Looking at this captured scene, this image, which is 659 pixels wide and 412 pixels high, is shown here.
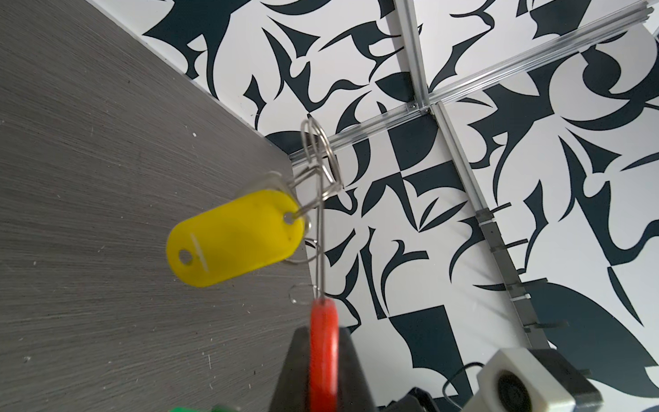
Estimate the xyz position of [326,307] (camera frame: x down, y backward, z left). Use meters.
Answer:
(0.023, -0.078, 0.001)

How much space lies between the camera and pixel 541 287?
26.78 inches

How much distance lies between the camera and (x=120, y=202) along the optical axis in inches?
13.78

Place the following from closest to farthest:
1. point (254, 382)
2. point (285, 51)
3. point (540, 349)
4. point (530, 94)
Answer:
point (540, 349) < point (254, 382) < point (285, 51) < point (530, 94)

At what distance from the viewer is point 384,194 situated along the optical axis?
2.773 feet

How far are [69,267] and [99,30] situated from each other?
300 mm

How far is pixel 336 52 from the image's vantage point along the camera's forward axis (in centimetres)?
61.5

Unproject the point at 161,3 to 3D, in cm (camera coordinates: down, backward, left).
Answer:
(-29.5, -43.2, 26.2)

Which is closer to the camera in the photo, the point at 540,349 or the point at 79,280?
the point at 540,349

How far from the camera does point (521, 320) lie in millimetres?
678

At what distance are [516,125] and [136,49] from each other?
0.833 metres

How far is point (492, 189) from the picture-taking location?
0.751 m

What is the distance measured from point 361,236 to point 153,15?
0.653m

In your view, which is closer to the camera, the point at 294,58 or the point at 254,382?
the point at 254,382

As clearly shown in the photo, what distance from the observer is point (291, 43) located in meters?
0.567

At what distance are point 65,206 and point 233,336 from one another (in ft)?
0.927

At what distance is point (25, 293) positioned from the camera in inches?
9.95
